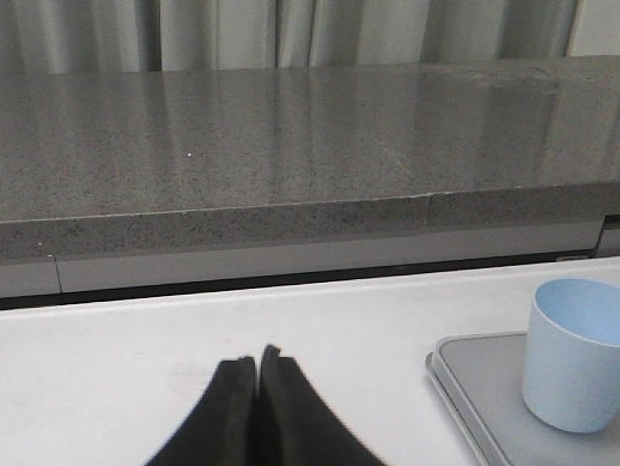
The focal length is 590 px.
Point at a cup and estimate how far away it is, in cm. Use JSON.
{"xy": [581, 368], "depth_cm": 36.0}
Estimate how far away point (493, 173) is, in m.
0.63
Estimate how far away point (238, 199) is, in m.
0.58
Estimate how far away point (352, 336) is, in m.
0.54
